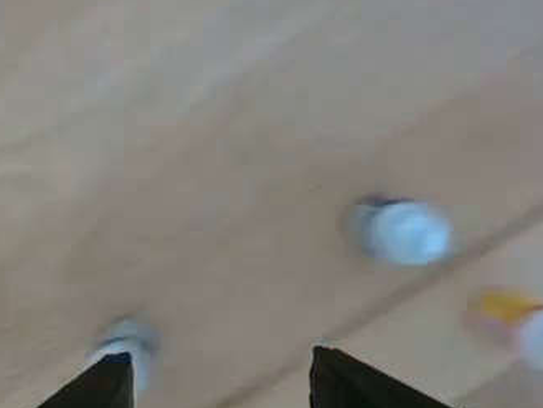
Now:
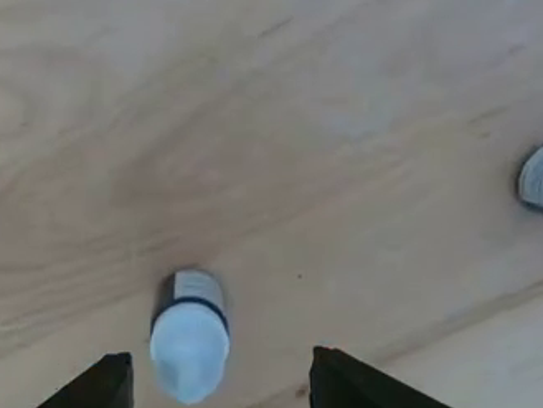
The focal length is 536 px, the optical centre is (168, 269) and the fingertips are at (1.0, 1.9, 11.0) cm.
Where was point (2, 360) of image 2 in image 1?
out of view
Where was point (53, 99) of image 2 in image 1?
[17, 210]
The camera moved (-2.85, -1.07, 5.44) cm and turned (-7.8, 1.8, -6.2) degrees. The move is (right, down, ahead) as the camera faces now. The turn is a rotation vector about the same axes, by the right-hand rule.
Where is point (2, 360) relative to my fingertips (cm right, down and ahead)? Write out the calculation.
In image 1: out of view, so can't triangulate
Depth by eye ≈ 15.6 cm
Right of the camera = (x - centre x) · depth / focal length = (2 - 168) · 15.6 / 536 = -4.8 cm
Down from the camera = (y - centre y) · depth / focal length = (360 - 269) · 15.6 / 536 = 2.6 cm
Offset = (right, down, depth) - fingertips = (-4.8, 2.6, 15.6) - (1.0, 1.9, 11.0) = (-5.8, 0.7, 4.6) cm
Would closing now pinch that exact spot? no
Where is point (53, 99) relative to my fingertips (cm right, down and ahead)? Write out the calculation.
In image 1: (17, 210)
Lens distortion: small
With the camera's turn undone = (17, 210) rotated by (7.8, -1.8, 6.2) degrees = (6, 116)
Parallax in x = 6 - 53 = -47 px
Pixels from centre = 6 - 168 = -162 px
Depth = (focal length · move right - pixels from centre · move ahead) / parallax = (536 · (-2.85) - (-162) · 5.44) / (-47) = (-1527.6 - (-881.28)) / (-47) = -646.32 / (-47) = 13.8 cm
Right of the camera = (x - centre x) · depth / focal length = (53 - 168) · 13.8 / 536 = -3.0 cm
Down from the camera = (y - centre y) · depth / focal length = (99 - 269) · 13.8 / 536 = -4.4 cm
Offset = (right, down, depth) - fingertips = (-3.0, -4.4, 13.8) - (1.0, 1.9, 11.0) = (-4.0, -6.3, 2.8) cm
Would closing now pinch that exact spot? no
